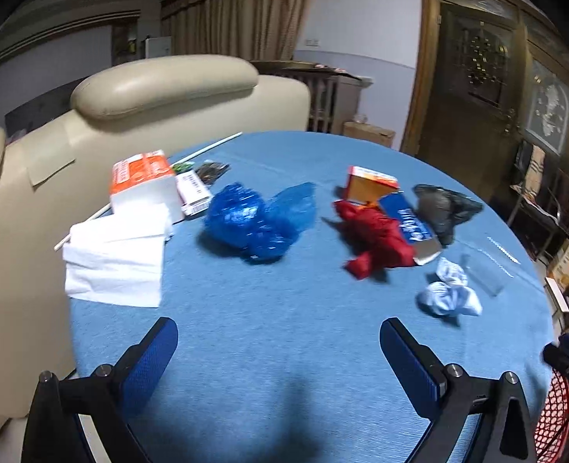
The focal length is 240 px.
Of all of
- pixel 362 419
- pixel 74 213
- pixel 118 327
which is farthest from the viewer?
pixel 74 213

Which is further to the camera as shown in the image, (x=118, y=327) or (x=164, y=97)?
(x=164, y=97)

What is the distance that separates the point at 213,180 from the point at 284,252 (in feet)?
0.722

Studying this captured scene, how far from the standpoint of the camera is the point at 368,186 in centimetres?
34.6

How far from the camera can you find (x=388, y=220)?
0.250 meters

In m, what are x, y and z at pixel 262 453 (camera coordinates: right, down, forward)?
(-0.013, 0.145, 0.106)

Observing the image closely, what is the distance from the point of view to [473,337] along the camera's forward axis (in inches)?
7.09

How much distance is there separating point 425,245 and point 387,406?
180 mm

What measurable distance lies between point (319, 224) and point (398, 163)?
0.409 metres

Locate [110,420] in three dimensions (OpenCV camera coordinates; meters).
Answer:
(-0.047, 0.049, 0.035)

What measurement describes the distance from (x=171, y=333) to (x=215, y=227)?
0.147 metres

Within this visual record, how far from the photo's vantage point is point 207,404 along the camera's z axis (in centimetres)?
13.1

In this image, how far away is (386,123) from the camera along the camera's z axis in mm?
2229

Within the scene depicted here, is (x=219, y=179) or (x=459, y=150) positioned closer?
(x=219, y=179)

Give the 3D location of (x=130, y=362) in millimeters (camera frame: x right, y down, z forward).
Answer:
(-55, 46, 62)

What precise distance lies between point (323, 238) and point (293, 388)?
0.183 meters

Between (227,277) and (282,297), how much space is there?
59 millimetres

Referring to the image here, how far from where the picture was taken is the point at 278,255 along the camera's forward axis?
0.245 metres

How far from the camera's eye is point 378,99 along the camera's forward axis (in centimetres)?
212.8

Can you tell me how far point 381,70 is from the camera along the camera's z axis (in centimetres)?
192.6

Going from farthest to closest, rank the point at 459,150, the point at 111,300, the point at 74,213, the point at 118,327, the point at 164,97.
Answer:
the point at 459,150 → the point at 164,97 → the point at 74,213 → the point at 111,300 → the point at 118,327

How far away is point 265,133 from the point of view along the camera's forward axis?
0.672 meters

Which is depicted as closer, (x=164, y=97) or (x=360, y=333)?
(x=360, y=333)
